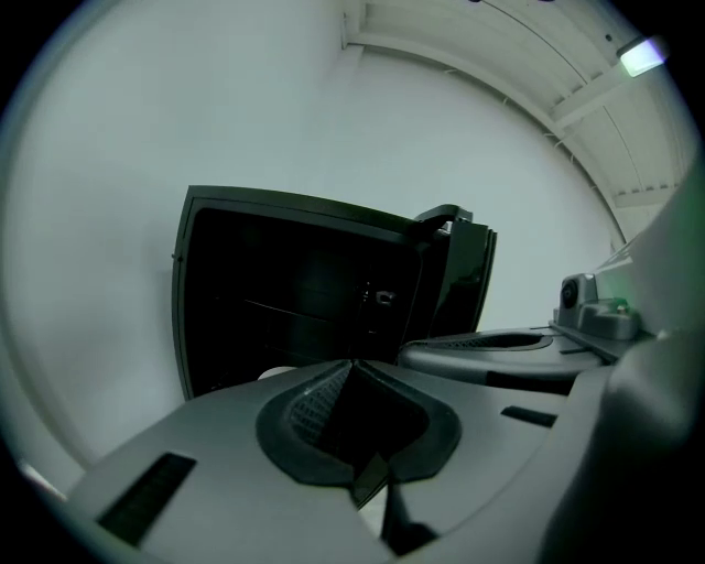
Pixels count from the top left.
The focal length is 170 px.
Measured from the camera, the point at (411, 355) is 3.6in away.
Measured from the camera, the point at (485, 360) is 2.4in away.
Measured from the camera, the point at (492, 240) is 5.2in away.
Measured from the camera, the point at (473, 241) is 5.4in away.
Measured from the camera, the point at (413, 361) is 3.5in away.
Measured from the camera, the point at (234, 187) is 6.9in away.
